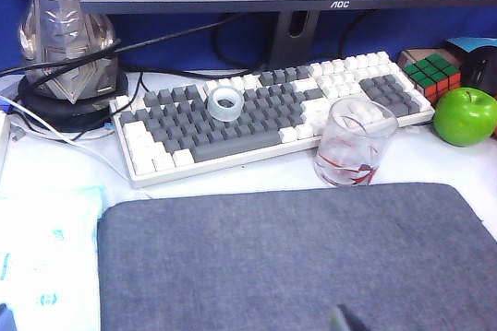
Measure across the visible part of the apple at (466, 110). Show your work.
Actual size ≈ 8.0 cm
Edge pixels: (466, 88), (466, 145)
Apparent size = 145 - 88 = 57 px
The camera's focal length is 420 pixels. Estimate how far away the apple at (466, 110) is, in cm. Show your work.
Distance = focal length * actual size / apparent size = 420 * 8.0 / 57 = 58.9 cm
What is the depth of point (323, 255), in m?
0.418
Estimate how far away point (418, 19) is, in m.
0.720
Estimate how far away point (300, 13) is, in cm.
62.9
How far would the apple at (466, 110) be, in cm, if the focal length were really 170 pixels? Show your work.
Distance = focal length * actual size / apparent size = 170 * 8.0 / 57 = 23.9 cm
